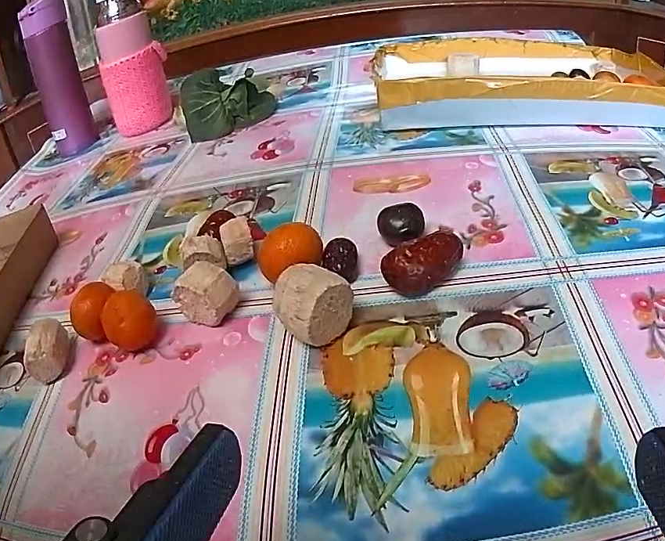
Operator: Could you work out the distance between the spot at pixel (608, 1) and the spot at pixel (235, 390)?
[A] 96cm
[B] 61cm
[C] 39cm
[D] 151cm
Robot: [D]
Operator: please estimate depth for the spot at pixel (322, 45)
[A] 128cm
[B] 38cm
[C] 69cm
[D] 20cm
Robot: [A]
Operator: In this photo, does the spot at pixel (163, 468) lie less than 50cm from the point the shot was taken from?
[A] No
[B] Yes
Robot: [B]
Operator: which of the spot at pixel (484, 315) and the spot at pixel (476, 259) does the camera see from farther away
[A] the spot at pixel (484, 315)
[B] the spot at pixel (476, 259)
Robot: [B]
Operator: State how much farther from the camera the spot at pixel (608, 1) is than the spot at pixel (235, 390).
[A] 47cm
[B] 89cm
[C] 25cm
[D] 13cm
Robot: [B]
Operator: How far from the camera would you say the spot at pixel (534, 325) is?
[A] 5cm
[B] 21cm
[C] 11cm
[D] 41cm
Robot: [B]
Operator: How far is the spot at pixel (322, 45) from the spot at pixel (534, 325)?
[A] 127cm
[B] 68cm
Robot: [A]
